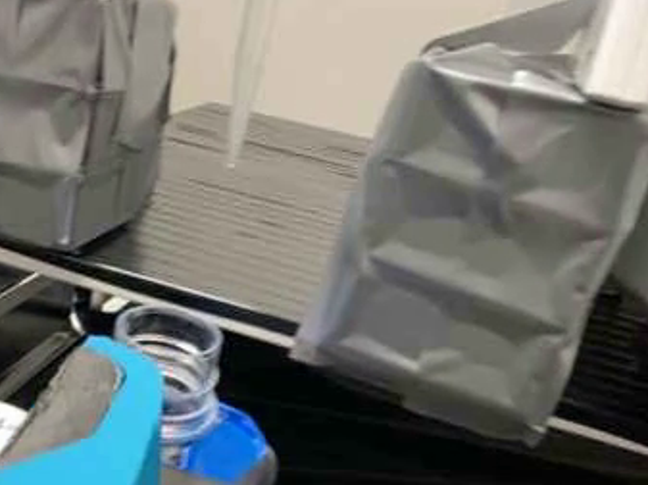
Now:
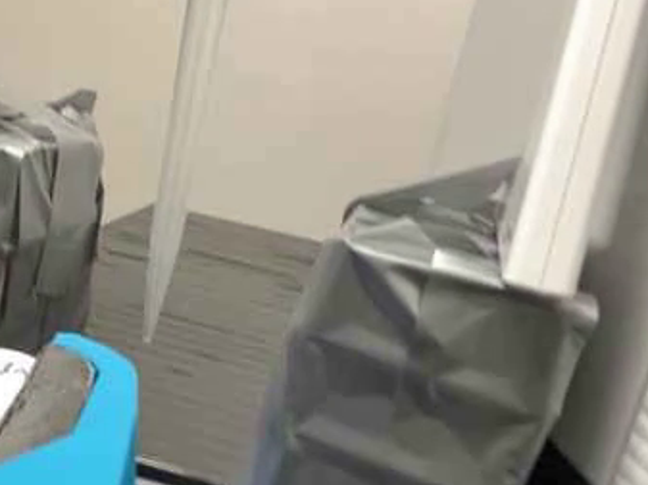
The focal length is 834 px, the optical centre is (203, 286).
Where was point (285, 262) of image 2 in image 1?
[342, 156]
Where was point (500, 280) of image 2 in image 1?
[581, 95]
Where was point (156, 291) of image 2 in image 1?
[239, 119]
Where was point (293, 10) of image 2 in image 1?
out of view
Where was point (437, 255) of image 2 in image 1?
[517, 75]
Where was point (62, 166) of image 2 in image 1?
[141, 17]
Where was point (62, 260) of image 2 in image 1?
[140, 114]
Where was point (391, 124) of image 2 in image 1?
[453, 18]
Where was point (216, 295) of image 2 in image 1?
[276, 178]
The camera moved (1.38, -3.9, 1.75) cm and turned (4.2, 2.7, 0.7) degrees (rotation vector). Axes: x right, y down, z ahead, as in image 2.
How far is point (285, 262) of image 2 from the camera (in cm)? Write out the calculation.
In image 1: (342, 156)
Lens distortion: small
Corrected for the turn = (342, 156) rotated by (-4.2, -2.7, -0.7) degrees = (300, 217)
Disparity in y = 217 - 262 = -45 px
Pixels from centre = 217 - 286 = -69 px
Depth = (focal length * move down - pixels from centre * move ahead) / disparity = (834 * (-3.9) - (-69) * 1.75) / (-45) = (-3252.6 - (-120.75)) / (-45) = -3131.85 / (-45) = 69.6 cm
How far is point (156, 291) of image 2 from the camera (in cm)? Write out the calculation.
In image 1: (239, 119)
Lens distortion: small
Corrected for the turn = (239, 119) rotated by (-4.2, -2.7, -0.7) degrees = (198, 182)
Disparity in y = 182 - 291 = -109 px
Pixels from centre = 182 - 286 = -104 px
Depth = (focal length * move down - pixels from centre * move ahead) / disparity = (834 * (-3.9) - (-104) * 1.75) / (-109) = (-3252.6 - (-182)) / (-109) = -3070.6 / (-109) = 28.2 cm
